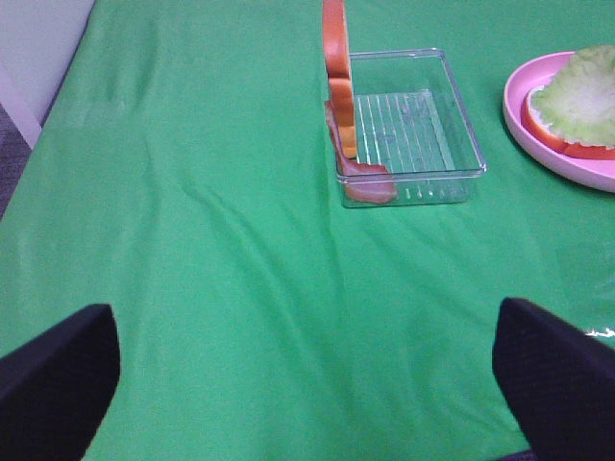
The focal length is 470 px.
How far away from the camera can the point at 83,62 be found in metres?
0.623

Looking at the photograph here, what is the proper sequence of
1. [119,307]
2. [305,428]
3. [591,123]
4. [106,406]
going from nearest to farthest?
[106,406] < [305,428] < [119,307] < [591,123]

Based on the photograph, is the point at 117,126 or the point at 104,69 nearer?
the point at 117,126

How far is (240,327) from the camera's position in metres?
0.383

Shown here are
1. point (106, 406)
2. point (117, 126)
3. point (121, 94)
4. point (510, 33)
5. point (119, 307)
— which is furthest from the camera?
point (510, 33)

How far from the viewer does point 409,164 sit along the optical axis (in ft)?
1.605

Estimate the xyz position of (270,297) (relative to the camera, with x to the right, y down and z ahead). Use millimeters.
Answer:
(-30, 74, 399)

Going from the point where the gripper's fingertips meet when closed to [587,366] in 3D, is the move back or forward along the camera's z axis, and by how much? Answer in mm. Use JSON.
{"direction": "back", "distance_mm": 34}

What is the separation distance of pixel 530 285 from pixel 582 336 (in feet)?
1.081

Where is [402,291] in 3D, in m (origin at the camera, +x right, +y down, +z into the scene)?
(0.081, 0.069, 0.398)

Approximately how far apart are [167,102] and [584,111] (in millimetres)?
456

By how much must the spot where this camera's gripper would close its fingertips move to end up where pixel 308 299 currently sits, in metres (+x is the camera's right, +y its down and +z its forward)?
(0.003, 0.043, 0.276)

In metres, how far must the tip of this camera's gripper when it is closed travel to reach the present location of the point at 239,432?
0.252

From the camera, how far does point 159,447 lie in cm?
33.1

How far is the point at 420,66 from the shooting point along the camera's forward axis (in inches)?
21.38

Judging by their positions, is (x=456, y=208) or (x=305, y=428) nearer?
(x=305, y=428)

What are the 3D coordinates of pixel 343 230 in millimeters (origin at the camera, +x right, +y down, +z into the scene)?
(35, 20, 440)

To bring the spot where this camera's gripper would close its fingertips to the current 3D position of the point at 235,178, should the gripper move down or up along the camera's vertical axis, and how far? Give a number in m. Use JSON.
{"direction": "up", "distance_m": 0.064}

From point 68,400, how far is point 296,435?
26.7 cm

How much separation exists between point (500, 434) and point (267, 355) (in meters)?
0.173

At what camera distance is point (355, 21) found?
26.23 inches

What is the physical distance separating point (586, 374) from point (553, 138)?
0.447 m

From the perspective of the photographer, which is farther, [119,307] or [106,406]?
[119,307]

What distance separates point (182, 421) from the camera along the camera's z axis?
1.118 ft

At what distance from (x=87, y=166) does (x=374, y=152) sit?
0.992 feet

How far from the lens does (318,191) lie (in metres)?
0.471

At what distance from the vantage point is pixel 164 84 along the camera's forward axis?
1.935 ft
